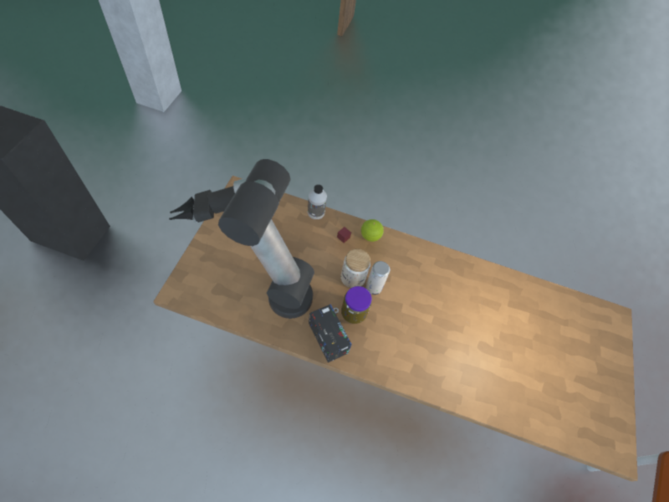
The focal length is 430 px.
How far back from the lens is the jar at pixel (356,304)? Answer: 1.24 m.
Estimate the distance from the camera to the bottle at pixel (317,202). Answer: 1.43 m.
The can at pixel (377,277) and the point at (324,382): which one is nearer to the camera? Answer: The can at pixel (377,277).
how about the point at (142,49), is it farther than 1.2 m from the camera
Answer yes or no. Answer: Yes.
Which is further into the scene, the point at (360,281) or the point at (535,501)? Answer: The point at (535,501).
